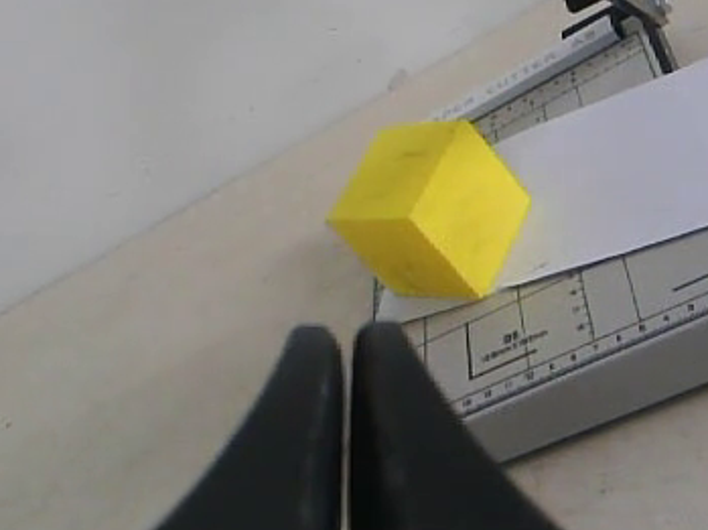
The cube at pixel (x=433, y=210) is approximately 8 cm in width.
